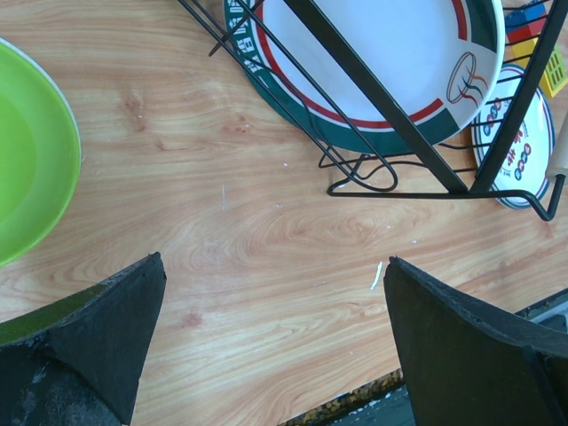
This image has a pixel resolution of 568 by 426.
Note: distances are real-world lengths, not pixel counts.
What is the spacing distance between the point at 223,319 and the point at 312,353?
0.340 feet

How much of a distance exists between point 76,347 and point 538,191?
2.130 feet

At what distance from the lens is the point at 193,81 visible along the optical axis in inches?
12.51

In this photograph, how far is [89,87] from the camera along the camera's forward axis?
0.275 metres

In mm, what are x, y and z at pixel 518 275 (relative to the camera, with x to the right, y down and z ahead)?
(350, 94, 573)

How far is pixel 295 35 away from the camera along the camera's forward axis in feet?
0.992

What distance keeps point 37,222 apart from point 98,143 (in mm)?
72

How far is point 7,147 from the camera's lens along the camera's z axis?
241 mm

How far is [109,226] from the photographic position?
279 millimetres

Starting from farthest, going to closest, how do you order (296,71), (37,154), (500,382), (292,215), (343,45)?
(292,215), (296,71), (37,154), (343,45), (500,382)

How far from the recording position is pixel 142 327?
4.81 inches

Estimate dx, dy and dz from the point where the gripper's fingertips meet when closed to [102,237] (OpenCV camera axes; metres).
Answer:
(-0.128, -0.001, 0.127)

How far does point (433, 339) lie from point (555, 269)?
2.205 feet

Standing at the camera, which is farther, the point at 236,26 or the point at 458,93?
the point at 236,26

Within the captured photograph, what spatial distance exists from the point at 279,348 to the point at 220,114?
216 millimetres

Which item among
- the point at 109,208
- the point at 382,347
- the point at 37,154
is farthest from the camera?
the point at 382,347

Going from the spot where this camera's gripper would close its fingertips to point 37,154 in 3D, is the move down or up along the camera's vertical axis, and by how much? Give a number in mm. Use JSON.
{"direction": "up", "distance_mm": 57}

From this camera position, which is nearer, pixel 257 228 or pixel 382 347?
pixel 257 228

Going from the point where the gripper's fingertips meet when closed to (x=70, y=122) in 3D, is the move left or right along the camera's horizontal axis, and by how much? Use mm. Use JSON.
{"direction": "left", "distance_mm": 136}

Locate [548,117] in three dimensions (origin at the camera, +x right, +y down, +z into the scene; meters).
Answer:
(0.398, -0.144, 0.580)

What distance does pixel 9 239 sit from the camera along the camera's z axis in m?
0.231

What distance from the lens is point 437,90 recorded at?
0.279 metres

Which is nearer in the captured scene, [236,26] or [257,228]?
[236,26]

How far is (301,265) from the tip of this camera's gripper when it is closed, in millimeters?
222

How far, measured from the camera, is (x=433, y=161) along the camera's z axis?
24.4 centimetres

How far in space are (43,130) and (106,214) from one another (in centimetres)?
6.9

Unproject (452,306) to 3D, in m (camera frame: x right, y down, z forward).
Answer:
(0.041, 0.023, 0.095)
